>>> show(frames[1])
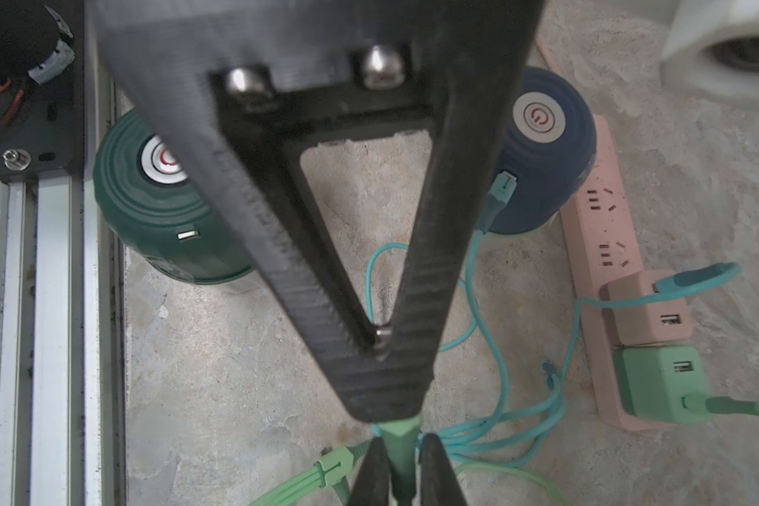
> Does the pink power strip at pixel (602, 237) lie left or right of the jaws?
right
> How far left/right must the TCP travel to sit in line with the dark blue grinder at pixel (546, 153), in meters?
right 0.076
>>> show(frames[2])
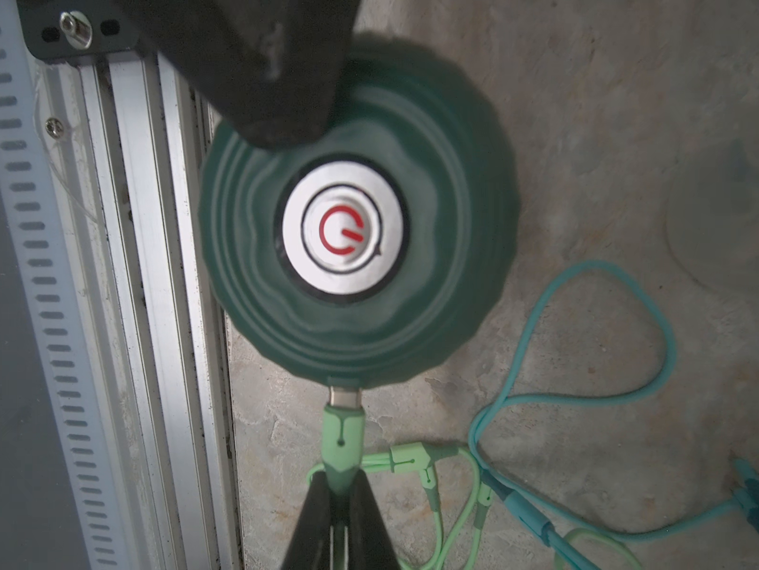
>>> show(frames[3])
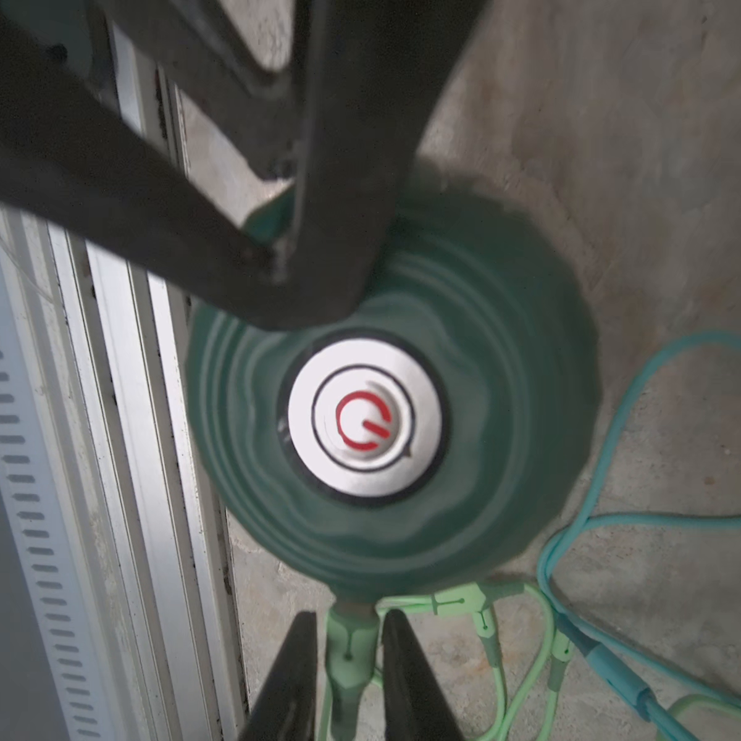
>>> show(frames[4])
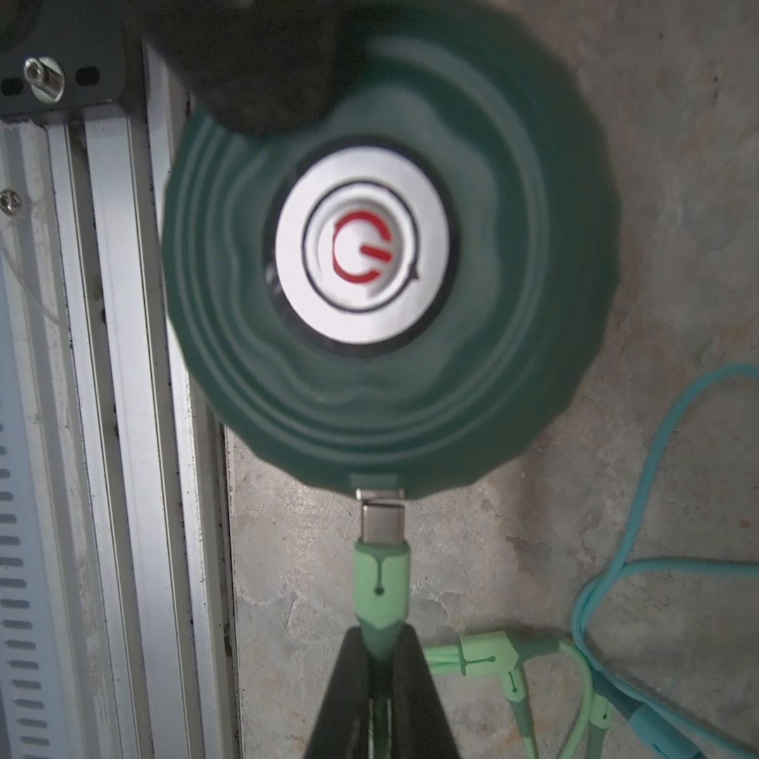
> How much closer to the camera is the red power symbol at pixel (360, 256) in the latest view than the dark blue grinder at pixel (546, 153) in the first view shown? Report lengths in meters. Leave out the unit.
0.131
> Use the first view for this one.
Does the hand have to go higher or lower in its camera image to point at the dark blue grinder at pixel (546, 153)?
up
